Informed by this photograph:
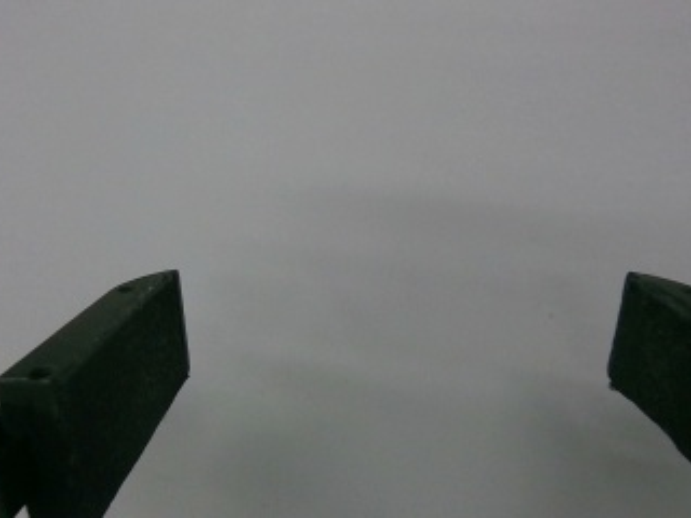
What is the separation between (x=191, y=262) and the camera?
0.156m

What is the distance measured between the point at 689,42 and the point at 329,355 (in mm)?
216

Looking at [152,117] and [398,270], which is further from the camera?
[152,117]

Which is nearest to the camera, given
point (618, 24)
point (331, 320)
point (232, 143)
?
point (331, 320)

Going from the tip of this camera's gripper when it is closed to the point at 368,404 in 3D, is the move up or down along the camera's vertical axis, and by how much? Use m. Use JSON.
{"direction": "down", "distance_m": 0.032}

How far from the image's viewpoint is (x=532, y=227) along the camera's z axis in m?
0.154

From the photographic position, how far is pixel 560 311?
136mm

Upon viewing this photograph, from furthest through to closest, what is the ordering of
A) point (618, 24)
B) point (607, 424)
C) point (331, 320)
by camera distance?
point (618, 24) → point (331, 320) → point (607, 424)

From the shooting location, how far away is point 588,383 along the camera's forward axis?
0.403 ft

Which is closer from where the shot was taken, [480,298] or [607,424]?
[607,424]

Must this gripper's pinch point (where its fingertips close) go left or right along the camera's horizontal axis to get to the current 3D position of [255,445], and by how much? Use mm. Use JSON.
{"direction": "left", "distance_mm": 34}

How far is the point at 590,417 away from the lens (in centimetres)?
11.7

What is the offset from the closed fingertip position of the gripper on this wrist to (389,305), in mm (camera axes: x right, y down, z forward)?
(2, 8, 29)

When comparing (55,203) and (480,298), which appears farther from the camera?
(55,203)

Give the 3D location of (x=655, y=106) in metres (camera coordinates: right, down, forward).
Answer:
(0.124, -0.061, 0.184)

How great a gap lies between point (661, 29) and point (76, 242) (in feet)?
0.872

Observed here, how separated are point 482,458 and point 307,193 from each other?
10.3 cm

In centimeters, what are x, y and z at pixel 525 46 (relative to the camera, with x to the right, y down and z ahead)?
(8.3, -9.8, 21.4)

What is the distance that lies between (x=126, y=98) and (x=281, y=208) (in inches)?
4.04

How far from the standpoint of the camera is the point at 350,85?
206 mm

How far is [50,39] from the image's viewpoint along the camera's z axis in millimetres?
245

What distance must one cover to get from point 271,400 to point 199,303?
0.040 metres

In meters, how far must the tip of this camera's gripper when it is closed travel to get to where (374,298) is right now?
0.031

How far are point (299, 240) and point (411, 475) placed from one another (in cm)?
8.0

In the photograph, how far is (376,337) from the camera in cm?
13.5

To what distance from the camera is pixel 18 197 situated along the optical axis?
17.8 cm

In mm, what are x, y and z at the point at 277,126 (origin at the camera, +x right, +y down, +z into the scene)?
(-28, -54, 192)
